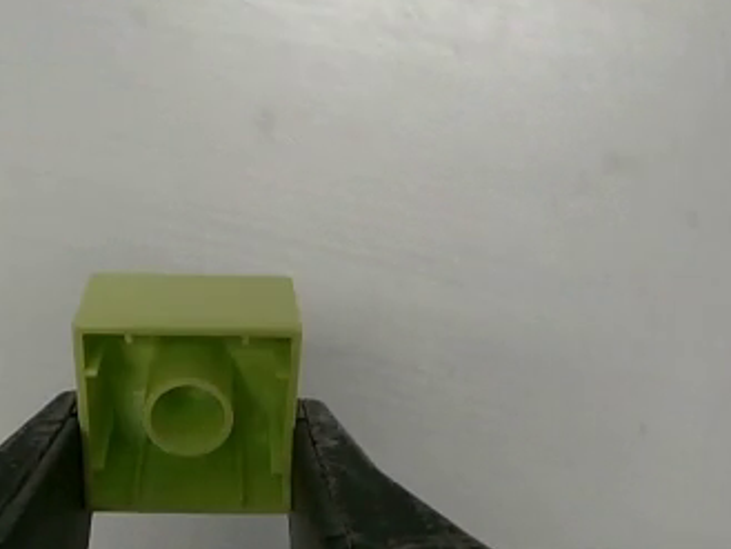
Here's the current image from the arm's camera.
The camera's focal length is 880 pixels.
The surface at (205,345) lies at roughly 0.130 metres from the camera.
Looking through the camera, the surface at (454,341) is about 0.270 metres away.
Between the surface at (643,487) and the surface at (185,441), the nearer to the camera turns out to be the surface at (185,441).
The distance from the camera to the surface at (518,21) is 0.258 metres.
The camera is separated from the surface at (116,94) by 0.257 metres.
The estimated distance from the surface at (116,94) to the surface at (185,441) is 0.160 metres.
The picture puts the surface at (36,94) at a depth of 0.257 metres.
